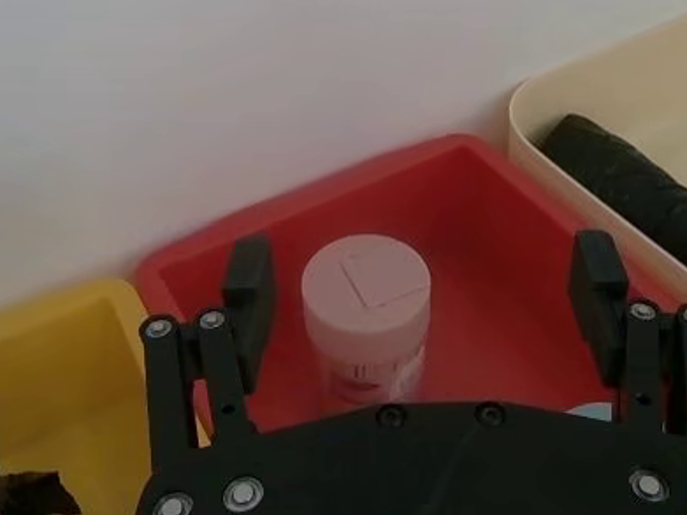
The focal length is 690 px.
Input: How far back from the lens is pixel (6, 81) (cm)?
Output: 23.1 centimeters
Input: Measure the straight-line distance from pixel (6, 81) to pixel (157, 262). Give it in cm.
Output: 9.4 centimeters
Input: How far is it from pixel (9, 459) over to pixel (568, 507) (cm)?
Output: 27.0 centimeters
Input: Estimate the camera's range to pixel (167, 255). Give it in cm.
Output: 29.8 centimeters
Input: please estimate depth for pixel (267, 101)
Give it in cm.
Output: 29.4 centimeters
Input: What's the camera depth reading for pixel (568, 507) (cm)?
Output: 10.1 centimeters
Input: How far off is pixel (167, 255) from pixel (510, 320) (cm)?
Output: 17.4 centimeters
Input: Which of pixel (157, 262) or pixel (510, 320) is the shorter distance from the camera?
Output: pixel (157, 262)
